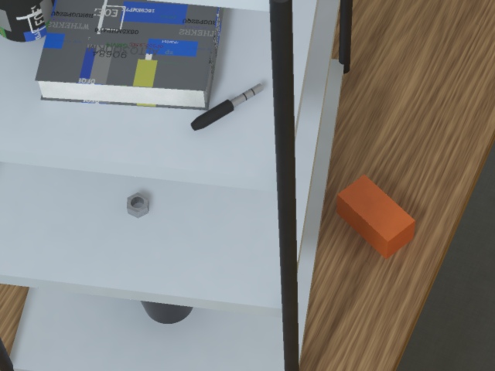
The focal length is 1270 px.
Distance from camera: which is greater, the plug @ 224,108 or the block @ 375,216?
block
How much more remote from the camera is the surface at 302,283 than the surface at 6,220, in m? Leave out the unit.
0.18
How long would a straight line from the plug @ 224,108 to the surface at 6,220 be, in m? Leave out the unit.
0.31
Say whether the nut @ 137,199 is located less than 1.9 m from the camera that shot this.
Yes
